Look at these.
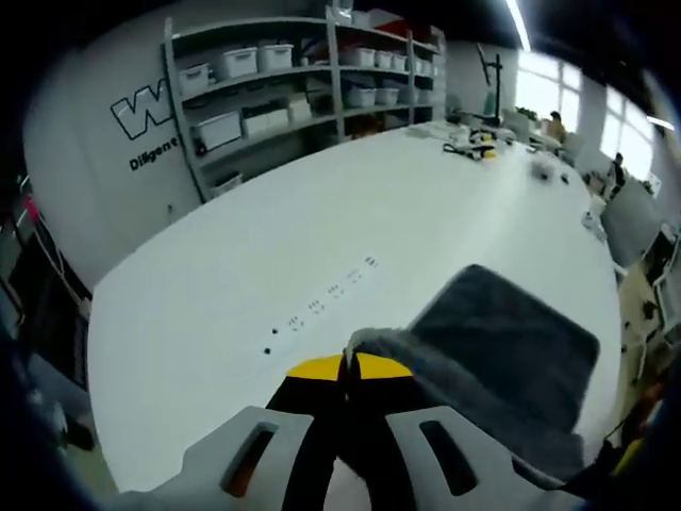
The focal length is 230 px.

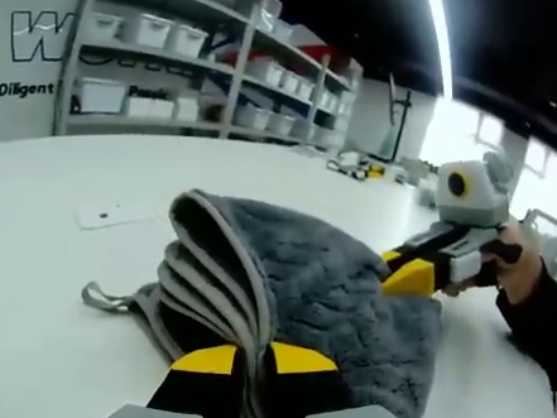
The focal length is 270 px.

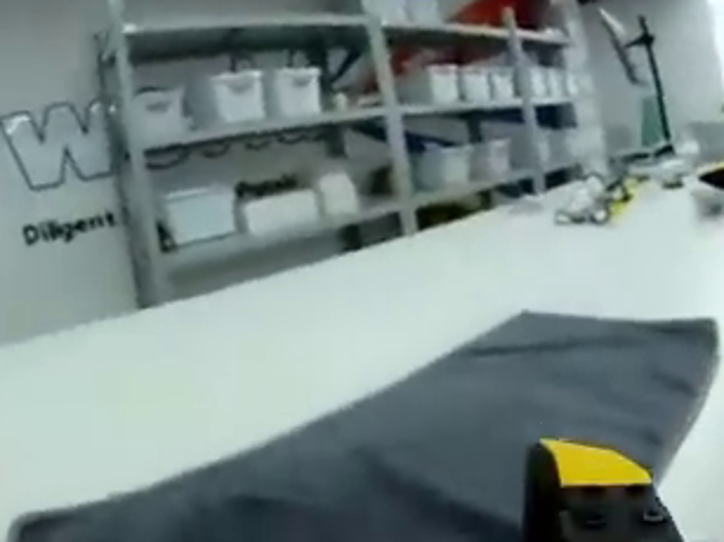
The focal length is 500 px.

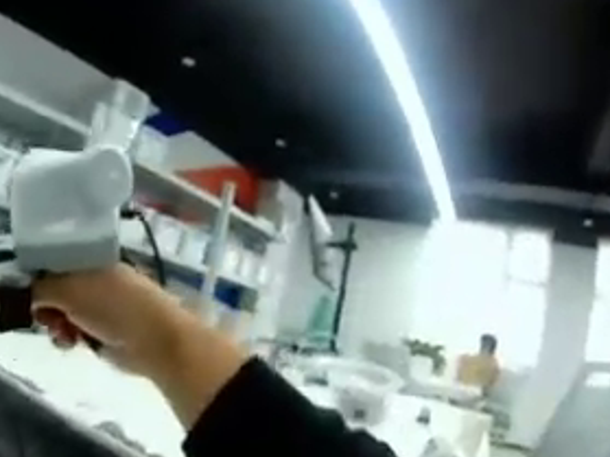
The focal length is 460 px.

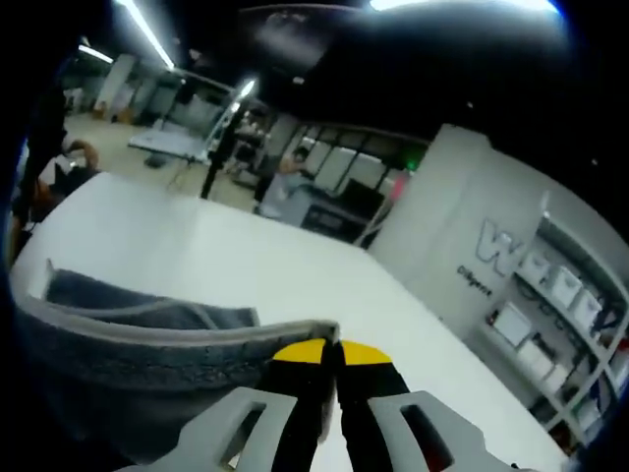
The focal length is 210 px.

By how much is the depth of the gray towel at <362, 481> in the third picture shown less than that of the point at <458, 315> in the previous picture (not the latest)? 515.1 cm
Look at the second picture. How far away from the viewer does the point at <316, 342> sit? roughly 12.5 cm
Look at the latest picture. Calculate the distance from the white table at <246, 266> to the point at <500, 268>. roughly 244.1 cm
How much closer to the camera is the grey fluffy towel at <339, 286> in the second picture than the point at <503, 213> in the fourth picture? 549.2 cm
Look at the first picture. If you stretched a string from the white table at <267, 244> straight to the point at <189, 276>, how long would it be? roughly 19.6 cm
